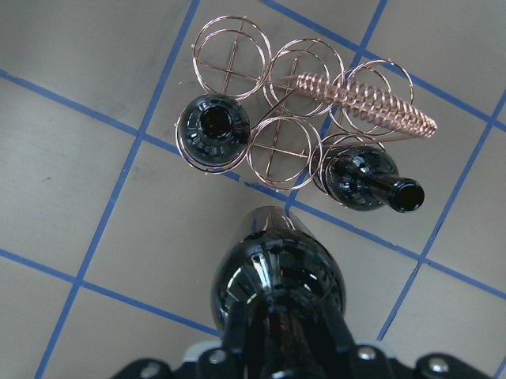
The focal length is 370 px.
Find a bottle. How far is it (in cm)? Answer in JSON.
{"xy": [360, 178], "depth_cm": 36.8}
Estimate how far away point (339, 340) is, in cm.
12.0
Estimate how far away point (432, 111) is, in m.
0.549
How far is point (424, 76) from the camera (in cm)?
53.8
